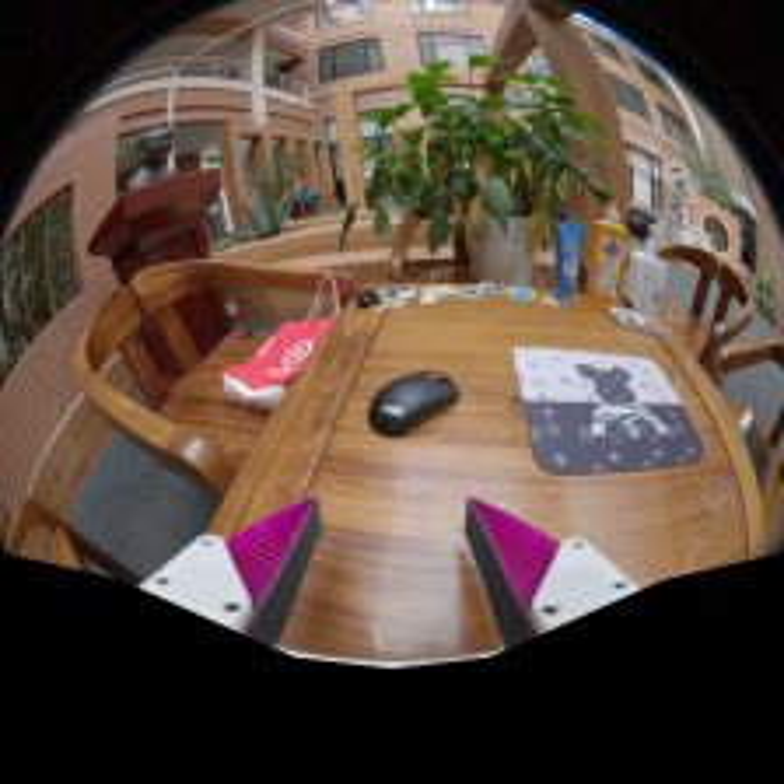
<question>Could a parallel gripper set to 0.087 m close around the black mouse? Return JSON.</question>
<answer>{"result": true}</answer>
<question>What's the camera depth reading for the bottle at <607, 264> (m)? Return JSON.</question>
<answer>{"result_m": 0.441}</answer>
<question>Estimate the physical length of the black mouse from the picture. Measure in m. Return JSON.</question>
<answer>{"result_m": 0.091}</answer>
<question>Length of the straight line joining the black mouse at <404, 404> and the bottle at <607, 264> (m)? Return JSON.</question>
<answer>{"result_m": 0.499}</answer>
